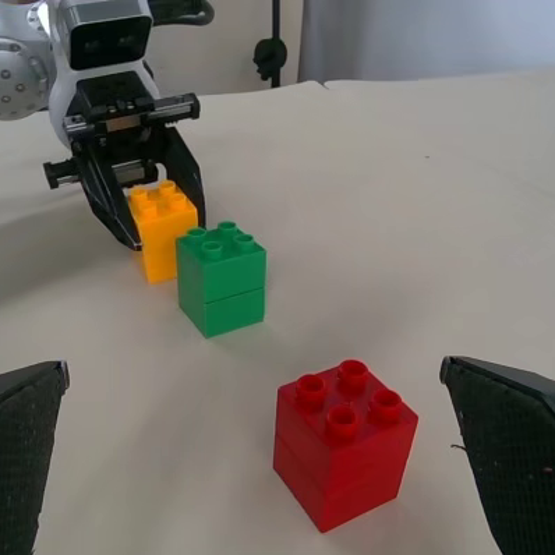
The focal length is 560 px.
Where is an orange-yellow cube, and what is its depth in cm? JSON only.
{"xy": [163, 212], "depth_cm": 29.4}
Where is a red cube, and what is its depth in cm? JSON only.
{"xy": [343, 439], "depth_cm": 16.7}
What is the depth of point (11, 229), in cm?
36.9
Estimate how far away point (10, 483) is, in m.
0.076
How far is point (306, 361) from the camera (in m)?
0.258
